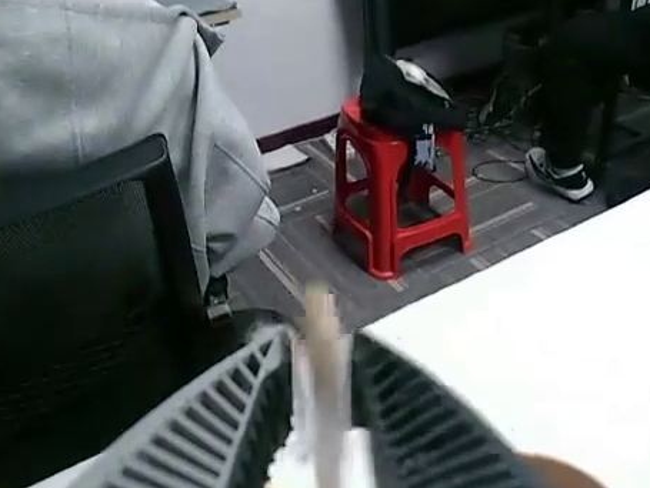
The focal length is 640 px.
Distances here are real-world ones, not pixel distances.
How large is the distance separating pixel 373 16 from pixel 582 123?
0.807 metres

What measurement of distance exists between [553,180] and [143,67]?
5.158 feet

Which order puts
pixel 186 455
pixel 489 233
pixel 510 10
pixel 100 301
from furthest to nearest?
pixel 510 10 > pixel 489 233 > pixel 100 301 > pixel 186 455

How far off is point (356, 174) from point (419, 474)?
1.951 metres

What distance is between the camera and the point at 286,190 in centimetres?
218.1

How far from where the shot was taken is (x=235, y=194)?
2.636 ft

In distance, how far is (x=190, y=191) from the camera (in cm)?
74.0

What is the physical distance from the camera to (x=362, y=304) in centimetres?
169.8

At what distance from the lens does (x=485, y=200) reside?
79.49 inches

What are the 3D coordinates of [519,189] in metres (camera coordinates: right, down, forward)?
(0.619, -0.175, 2.050)

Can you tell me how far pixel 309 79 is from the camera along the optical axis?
7.578 ft

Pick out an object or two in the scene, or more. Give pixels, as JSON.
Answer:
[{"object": "chopstick", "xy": [326, 440]}]

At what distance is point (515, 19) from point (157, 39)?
2150mm

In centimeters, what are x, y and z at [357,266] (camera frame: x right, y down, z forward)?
(9.3, 6.3, 182.8)

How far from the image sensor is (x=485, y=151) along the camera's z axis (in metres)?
2.255

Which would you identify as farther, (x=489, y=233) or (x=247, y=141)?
(x=489, y=233)

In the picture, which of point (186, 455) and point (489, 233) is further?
point (489, 233)

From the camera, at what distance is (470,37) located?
2.441 metres
